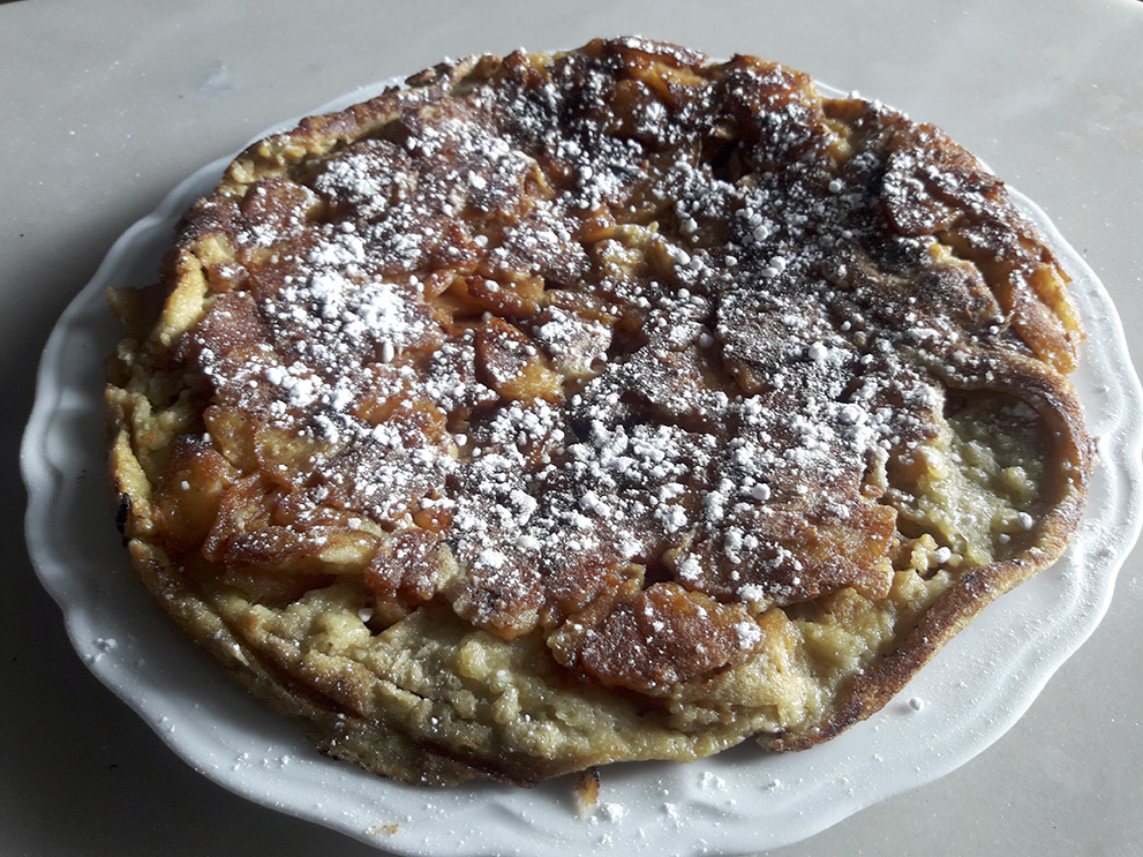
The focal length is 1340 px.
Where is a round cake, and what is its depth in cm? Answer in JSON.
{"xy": [592, 412], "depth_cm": 34.9}
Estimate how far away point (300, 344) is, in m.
0.35
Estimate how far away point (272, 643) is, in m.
0.31
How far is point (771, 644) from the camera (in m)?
0.31
